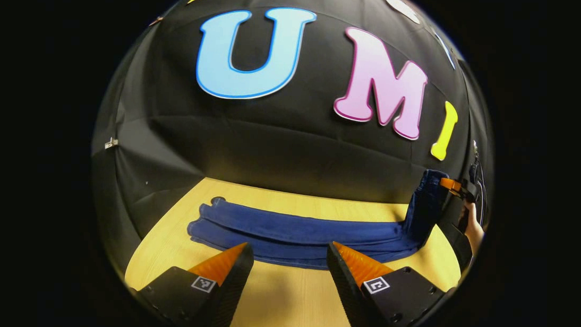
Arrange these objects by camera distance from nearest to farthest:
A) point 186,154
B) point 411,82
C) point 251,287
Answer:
point 251,287
point 411,82
point 186,154

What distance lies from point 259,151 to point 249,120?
0.356 ft

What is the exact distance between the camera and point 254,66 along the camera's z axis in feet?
1.137

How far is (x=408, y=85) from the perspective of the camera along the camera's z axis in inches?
13.98

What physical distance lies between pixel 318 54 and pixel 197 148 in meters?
0.468

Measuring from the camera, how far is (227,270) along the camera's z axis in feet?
0.299

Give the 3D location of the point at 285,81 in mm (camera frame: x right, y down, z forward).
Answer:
(-12, -225, 366)

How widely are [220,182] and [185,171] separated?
0.483 ft

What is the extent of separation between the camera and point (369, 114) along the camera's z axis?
1.323 ft

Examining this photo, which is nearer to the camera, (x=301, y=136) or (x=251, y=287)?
(x=251, y=287)

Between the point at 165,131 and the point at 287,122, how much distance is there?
1.328 feet

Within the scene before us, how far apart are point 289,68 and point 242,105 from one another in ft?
0.515

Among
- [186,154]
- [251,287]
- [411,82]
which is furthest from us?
[186,154]

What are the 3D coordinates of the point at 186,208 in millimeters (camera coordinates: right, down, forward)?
(-309, 147, 420)

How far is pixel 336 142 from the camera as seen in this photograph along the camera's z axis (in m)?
0.455

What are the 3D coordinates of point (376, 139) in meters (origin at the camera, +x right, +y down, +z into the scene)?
(0.251, -0.083, 0.446)

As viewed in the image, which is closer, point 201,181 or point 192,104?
point 192,104

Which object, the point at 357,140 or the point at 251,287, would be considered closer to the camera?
the point at 251,287

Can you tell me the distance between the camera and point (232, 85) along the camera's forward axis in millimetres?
366

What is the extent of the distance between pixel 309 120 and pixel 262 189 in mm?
334

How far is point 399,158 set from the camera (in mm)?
487

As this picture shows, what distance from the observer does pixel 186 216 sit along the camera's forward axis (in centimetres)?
38.7

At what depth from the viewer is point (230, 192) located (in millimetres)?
553
